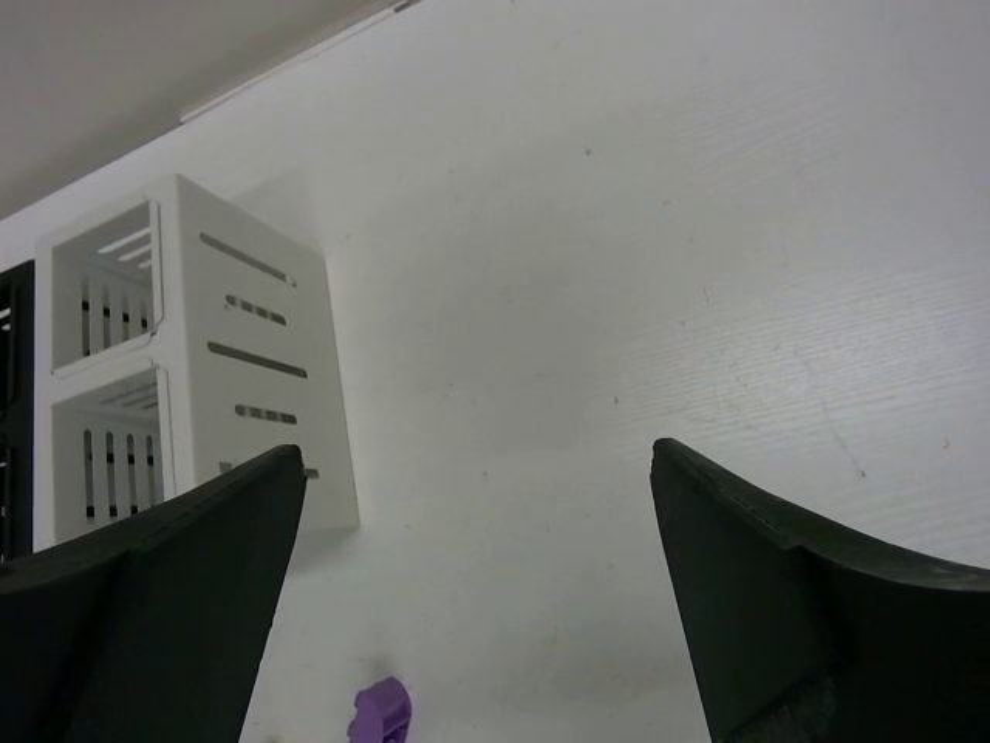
To be in line with the white bin at (x=183, y=328), the fingertips should slide 14.6 centimetres to the left.
Along the gripper's pointing direction, the white bin at (x=183, y=328) lies ahead of the fingertips by 12.6 centimetres.
